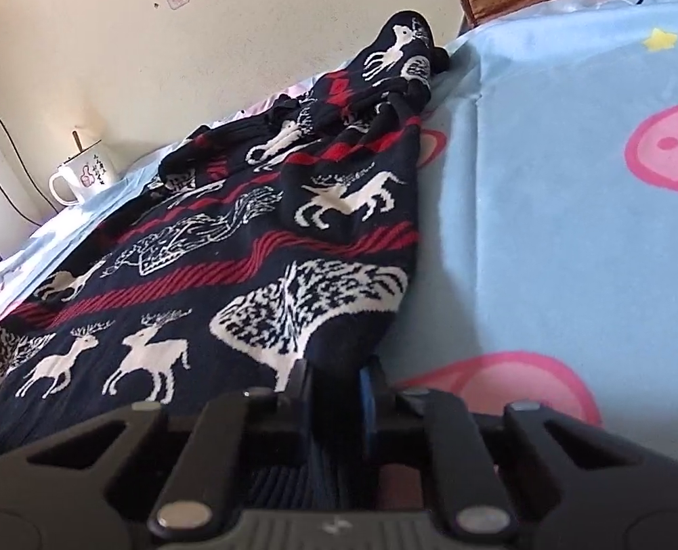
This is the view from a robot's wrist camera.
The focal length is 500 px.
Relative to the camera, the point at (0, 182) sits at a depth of 0.87 metres.
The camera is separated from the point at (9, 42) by 0.72 metres.
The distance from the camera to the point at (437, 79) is 0.41 metres.
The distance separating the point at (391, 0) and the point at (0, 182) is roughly 0.86 metres.
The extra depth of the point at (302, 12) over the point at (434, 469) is 0.53 metres.
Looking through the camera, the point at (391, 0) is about 0.56 metres away.
